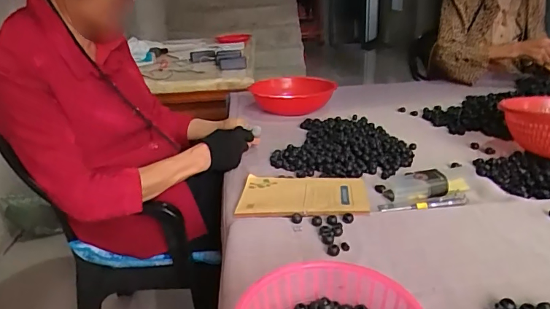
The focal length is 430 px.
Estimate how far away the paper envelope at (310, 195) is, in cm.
72.1
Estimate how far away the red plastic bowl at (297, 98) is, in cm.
124.3
